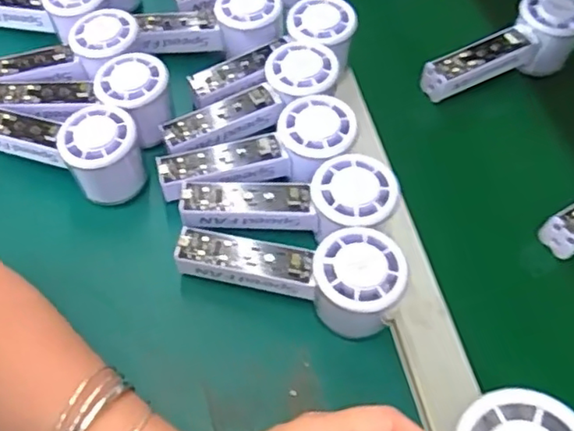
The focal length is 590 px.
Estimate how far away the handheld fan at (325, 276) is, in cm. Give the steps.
Opposite edges: (179, 270), (408, 270)
True size ≈ 15.3 cm
Apparent size = 408 − 179 = 229 px
Depth = focal length × true size ÷ apparent size = 590 × 15.3 ÷ 229 = 39.4 cm
